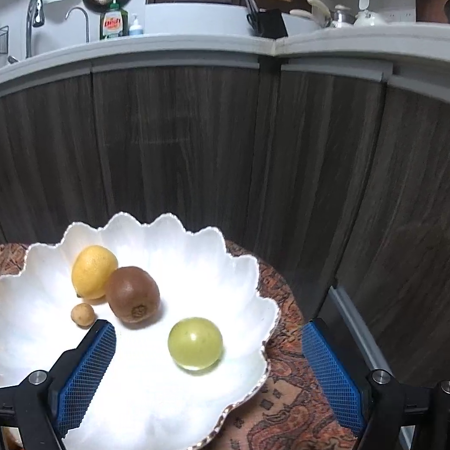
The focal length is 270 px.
Horizontally speaking, is the lemon between the green apple and the left edge of the image? -> yes
If someone pokes the left side of the green apple from the camera's perspective, does it slide farther or closer with respect to the lemon? -> farther
